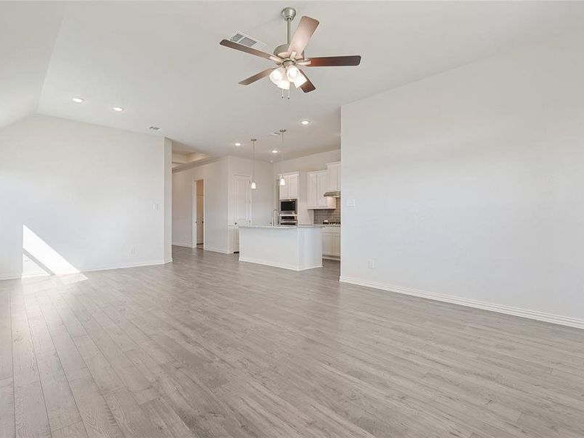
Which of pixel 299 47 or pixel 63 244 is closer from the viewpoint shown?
pixel 299 47

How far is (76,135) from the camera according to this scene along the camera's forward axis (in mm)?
5536

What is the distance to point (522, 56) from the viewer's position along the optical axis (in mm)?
3359

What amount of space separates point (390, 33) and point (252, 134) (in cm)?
414

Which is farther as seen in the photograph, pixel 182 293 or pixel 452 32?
pixel 182 293

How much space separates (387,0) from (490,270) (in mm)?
3069

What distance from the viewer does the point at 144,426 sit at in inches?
59.2

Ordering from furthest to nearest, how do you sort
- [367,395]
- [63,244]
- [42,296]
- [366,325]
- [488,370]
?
[63,244]
[42,296]
[366,325]
[488,370]
[367,395]

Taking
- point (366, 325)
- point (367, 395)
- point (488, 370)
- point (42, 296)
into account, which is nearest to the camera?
point (367, 395)

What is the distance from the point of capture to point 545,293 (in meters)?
3.22

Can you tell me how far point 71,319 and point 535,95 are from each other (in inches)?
217

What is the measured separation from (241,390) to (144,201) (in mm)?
5642

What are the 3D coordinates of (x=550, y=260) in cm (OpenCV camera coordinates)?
(271, 44, 320)

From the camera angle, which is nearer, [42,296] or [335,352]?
[335,352]

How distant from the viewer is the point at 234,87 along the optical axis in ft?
13.7

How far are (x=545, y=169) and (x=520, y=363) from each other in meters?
2.11

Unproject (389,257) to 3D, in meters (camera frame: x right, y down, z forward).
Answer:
(1.44, 0.57, 4.43)

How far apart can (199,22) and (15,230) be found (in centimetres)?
491

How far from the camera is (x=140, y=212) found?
6.37 meters

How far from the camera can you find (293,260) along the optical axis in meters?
6.08

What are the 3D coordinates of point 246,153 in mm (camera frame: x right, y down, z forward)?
(-1344, -1913, 8587)

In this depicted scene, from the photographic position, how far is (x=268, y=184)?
9.84 metres

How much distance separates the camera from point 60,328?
2.80m
